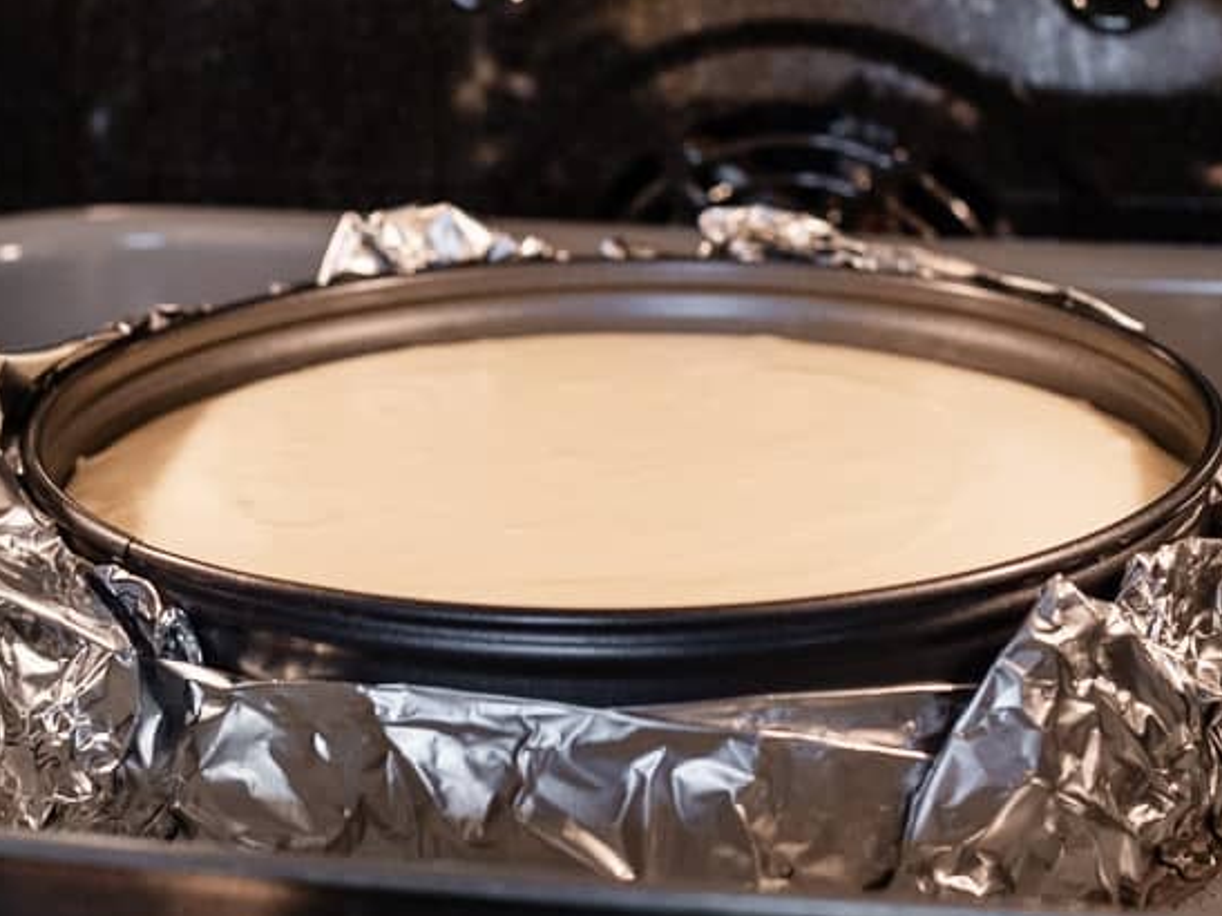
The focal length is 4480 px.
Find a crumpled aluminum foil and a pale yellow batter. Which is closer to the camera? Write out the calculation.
Crumpled aluminum foil: pixel (624, 785), depth ≈ 78.6 cm
Pale yellow batter: pixel (622, 468), depth ≈ 92.0 cm
Comparison: 78.6 < 92.0
Answer: crumpled aluminum foil
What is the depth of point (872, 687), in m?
0.797
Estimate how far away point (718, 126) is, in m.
1.060
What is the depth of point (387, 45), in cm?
107.2
